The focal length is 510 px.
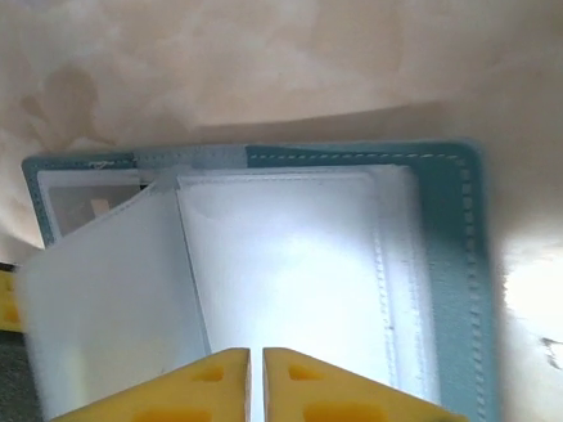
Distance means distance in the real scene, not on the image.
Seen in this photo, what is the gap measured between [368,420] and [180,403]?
1.03 inches

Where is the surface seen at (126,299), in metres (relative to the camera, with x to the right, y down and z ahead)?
(-0.038, 0.021, 0.123)

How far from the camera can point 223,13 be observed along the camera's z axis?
12.5cm

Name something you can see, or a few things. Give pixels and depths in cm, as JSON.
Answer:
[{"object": "frosted sheet", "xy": [102, 305], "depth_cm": 11.4}]

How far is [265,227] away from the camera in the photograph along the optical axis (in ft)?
0.456

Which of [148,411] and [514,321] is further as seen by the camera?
[514,321]

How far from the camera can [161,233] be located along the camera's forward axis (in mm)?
140

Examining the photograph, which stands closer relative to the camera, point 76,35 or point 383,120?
point 383,120

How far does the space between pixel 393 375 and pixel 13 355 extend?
0.094 metres

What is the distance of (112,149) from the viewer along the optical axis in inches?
6.33

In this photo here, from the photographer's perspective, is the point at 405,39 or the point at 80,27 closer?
the point at 405,39

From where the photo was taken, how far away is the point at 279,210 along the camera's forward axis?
0.136 m

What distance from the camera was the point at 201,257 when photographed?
5.95 inches

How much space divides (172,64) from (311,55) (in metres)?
0.042

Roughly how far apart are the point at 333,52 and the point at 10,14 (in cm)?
11.6

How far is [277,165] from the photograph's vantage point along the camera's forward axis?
132 mm

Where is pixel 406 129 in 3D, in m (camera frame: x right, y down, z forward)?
(0.028, -0.018, 0.115)

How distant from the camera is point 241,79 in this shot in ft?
0.424
